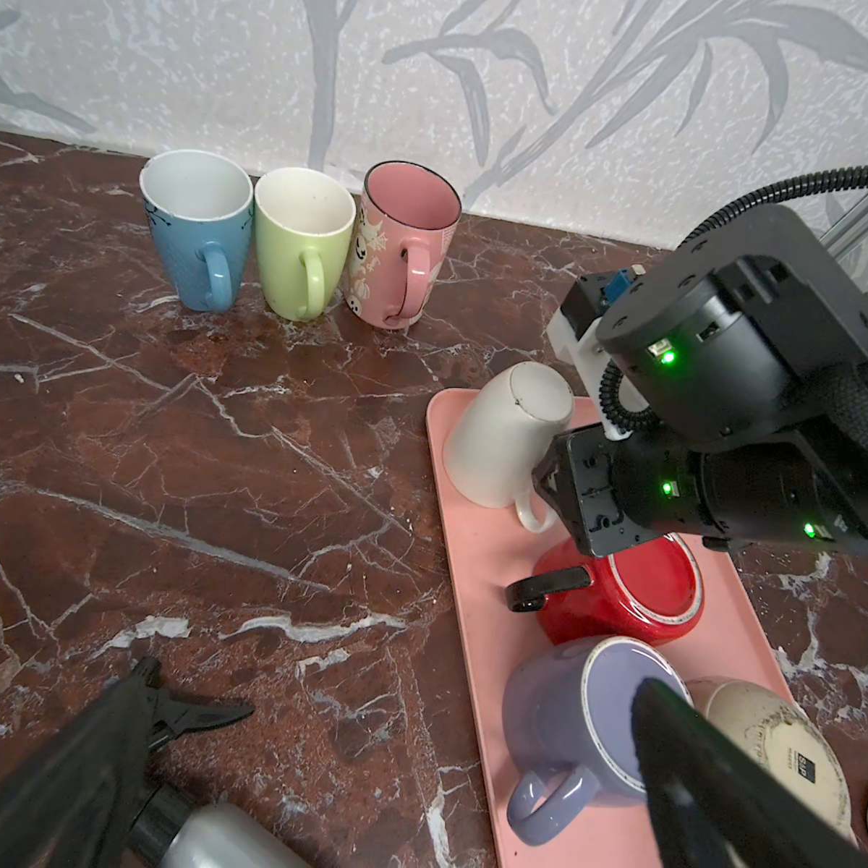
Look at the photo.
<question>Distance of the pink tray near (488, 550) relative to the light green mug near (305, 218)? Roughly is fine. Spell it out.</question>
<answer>thirty-two centimetres</answer>
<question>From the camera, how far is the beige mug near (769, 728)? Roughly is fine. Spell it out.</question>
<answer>twenty-eight centimetres</answer>
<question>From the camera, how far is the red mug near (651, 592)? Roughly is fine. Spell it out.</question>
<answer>thirty-two centimetres</answer>
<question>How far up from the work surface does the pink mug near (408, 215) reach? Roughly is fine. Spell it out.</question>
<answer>twelve centimetres</answer>
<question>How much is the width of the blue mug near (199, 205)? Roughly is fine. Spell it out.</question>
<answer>seven centimetres</answer>
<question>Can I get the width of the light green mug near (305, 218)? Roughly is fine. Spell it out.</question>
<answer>eight centimetres</answer>
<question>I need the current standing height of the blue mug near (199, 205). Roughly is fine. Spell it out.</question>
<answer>ten centimetres</answer>
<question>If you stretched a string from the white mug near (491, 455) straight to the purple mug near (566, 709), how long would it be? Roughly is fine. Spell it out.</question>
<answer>sixteen centimetres</answer>
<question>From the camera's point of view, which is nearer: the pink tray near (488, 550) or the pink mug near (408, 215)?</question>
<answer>the pink tray</answer>
